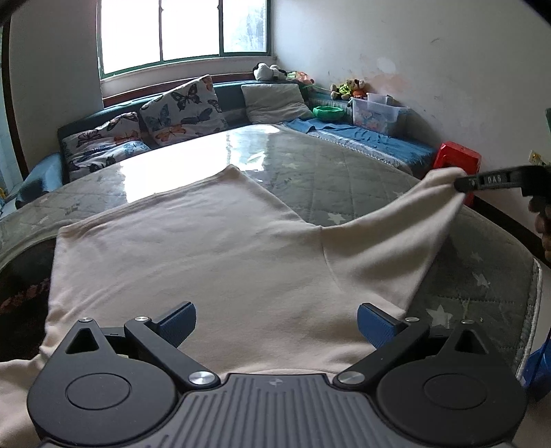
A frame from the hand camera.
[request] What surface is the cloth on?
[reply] A dark grey tabletop
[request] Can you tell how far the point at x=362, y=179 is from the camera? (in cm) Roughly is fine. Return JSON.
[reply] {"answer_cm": 38}
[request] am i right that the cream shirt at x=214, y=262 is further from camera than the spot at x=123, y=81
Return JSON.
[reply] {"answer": false}
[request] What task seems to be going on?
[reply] Spreading or folding a garment
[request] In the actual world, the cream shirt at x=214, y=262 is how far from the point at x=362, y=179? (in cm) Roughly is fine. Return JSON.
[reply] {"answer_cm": 27}
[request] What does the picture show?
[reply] A cream-coloured cloth garment lies spread on a grey table, with black gripper parts in the foreground, another gripper holding one end of the cloth, and a cushioned bench by a window behind.
